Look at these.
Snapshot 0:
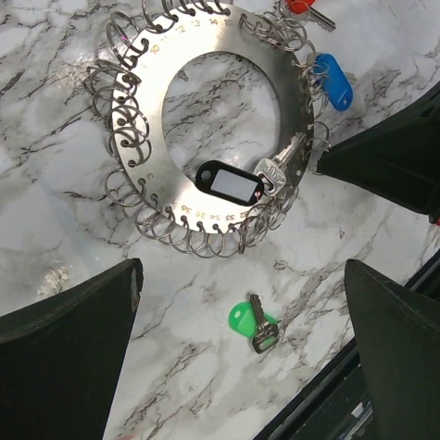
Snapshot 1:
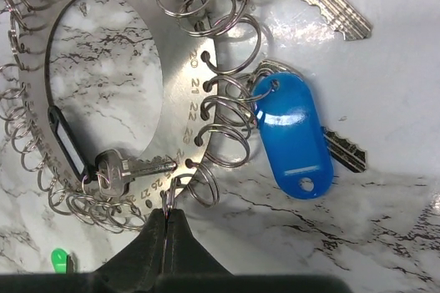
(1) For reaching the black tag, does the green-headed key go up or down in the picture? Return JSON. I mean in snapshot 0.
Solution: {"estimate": "up"}
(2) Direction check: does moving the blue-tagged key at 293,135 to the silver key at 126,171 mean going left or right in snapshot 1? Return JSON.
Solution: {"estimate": "left"}
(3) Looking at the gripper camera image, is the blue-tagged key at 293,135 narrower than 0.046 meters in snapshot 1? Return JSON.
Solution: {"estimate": true}
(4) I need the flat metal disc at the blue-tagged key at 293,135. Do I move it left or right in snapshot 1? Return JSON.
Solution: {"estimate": "right"}
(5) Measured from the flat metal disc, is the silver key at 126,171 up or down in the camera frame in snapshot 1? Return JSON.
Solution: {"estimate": "down"}
